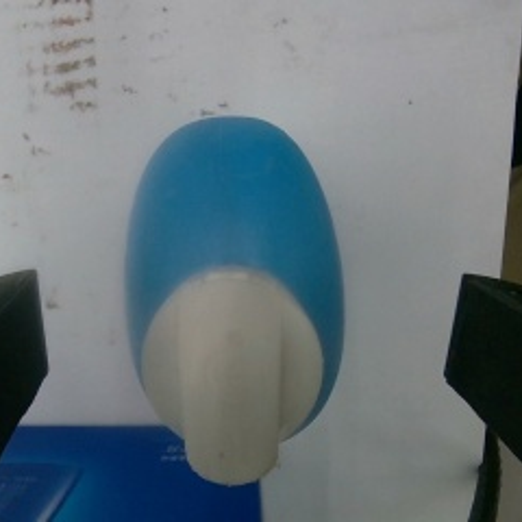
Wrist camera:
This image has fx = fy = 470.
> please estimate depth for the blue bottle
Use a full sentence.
The distance between the lens and the blue bottle is 9.2 cm.
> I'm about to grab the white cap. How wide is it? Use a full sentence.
The physical width of the white cap comes out to 3.2 cm.
